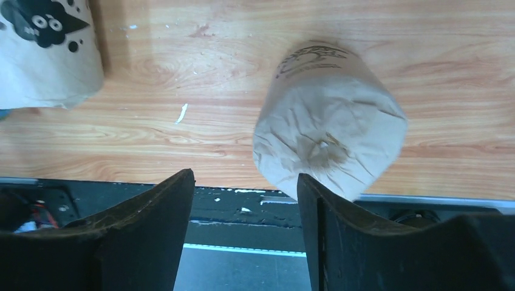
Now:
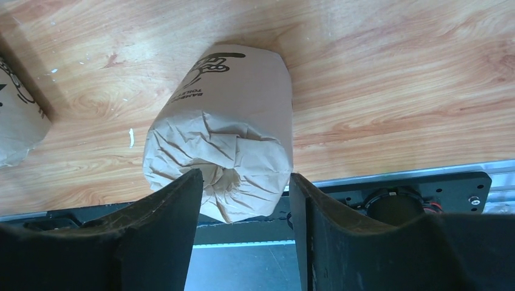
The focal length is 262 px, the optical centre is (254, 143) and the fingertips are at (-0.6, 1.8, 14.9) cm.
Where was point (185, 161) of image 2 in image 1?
[306, 129]
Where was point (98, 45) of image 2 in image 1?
[194, 13]
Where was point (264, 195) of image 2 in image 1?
[363, 177]
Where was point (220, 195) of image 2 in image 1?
[315, 171]
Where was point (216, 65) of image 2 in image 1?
[331, 53]
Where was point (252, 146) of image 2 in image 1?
[382, 122]
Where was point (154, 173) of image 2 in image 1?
[271, 133]
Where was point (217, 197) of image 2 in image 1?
[312, 172]
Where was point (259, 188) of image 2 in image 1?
[362, 168]
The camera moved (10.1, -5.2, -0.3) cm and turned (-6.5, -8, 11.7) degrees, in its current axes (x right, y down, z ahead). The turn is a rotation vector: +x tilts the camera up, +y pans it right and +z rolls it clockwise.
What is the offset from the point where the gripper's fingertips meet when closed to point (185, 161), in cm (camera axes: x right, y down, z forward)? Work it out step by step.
Same point in image 1: (306, 129)
Lens distortion: small
Corrected for the turn = (306, 129) rotated by (6.5, 8, -11.7) degrees = (339, 83)
Disparity in x = 339 − 185 = 154 px
Pixels from centre = 339 − 254 = 85 px
Depth = (focal length × move right − pixels from centre × move ahead) / disparity = (262 × 10.1 − 85 × (-0.3)) / 154 = (2646.2 − (-25.5)) / 154 = 2671.7 / 154 = 17.3 cm
Right of the camera = (x − centre x) × depth / focal length = (185 − 254) × 17.3 / 262 = -4.6 cm
Down from the camera = (y − centre y) × depth / focal length = (161 − 143) × 17.3 / 262 = 1.2 cm
From the fingertips = (right, down, depth) − fingertips = (-4.6, 1.2, 17.3) − (-0.6, 1.8, 14.9) = (-4.0, -0.6, 2.4) cm
Would closing now pinch that exact spot? no
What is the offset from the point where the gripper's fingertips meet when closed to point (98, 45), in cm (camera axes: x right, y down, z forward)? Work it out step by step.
Same point in image 1: (194, 13)
Lens distortion: small
Corrected for the turn = (194, 13) rotated by (6.5, 8, -11.7) degrees = (200, -10)
Disparity in x = 200 − 98 = 102 px
Pixels from centre = 200 − 254 = -54 px
Depth = (focal length × move right − pixels from centre × move ahead) / disparity = (262 × 10.1 − (-54) × (-0.3)) / 102 = (2646.2 − 16.2) / 102 = 2630 / 102 = 25.8 cm
Right of the camera ≈ -15.6 cm
Down from the camera ≈ -9.8 cm
From the fingertips = (right, down, depth) − fingertips = (-15.6, -9.8, 25.8) − (-0.6, 1.8, 14.9) = (-15.0, -11.6, 10.9) cm
Would closing now pinch that exact spot? no
